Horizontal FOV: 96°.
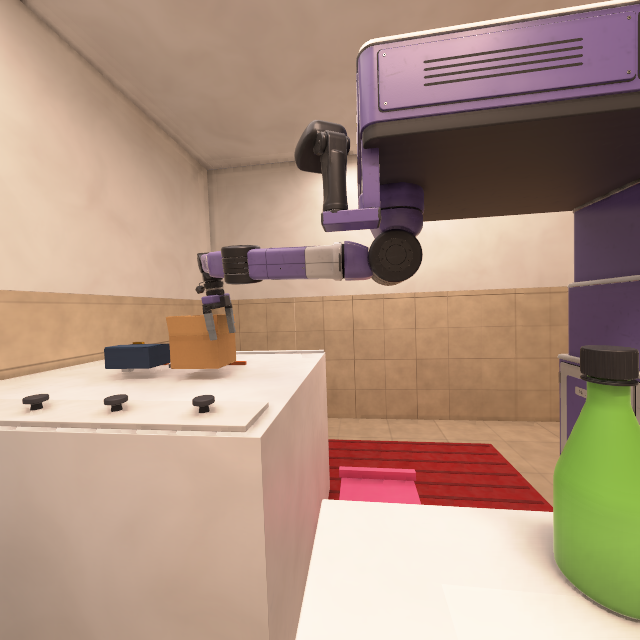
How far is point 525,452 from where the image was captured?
2.136 meters

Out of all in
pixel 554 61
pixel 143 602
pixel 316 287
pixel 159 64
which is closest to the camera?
pixel 554 61

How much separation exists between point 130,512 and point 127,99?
253.2 cm

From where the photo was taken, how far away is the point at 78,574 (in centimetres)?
66.2

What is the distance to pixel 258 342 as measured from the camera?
301.2 centimetres

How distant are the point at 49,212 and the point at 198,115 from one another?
4.328 feet

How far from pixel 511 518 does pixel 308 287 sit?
2750mm

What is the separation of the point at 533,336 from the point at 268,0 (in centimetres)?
307.4

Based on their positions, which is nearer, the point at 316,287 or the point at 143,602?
the point at 143,602

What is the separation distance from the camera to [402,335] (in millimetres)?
2812

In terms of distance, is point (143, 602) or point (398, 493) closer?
point (143, 602)

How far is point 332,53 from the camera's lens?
1.687m

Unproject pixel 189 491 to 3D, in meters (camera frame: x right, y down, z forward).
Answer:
(-0.280, 0.368, 0.615)

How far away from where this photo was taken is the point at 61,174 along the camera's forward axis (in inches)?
59.69

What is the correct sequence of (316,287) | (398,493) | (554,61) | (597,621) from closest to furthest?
(597,621), (554,61), (398,493), (316,287)

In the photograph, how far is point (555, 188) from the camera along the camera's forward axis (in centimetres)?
67.0

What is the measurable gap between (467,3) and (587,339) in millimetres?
1765

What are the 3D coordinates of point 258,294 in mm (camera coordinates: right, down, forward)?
(-642, -266, 2991)

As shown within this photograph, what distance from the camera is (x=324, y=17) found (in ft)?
4.846

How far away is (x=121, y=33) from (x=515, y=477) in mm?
3401

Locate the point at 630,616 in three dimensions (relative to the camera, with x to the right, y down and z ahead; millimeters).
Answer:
(161, 154, 149)

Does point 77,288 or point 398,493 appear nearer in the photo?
point 398,493

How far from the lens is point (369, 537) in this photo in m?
0.210
